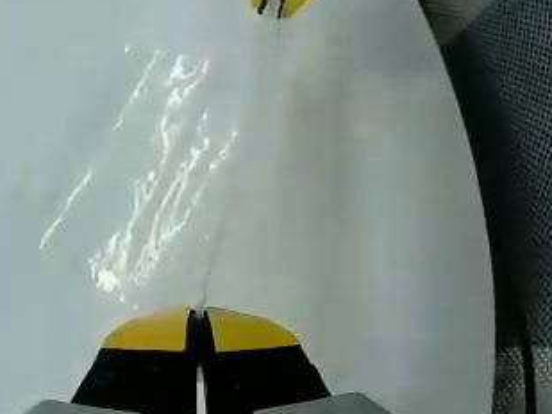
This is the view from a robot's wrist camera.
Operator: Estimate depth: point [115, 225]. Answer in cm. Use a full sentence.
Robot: Point [115, 225] appears at a camera distance of 22.5 centimeters.
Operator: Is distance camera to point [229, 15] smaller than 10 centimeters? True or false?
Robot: False
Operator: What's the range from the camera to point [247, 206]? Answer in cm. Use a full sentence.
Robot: The distance from the camera to point [247, 206] is 22.3 centimeters.
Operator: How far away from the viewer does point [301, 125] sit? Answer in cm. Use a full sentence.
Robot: The z-distance from the camera to point [301, 125] is 23.4 centimeters.
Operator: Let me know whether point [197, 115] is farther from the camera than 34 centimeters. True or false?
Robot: False
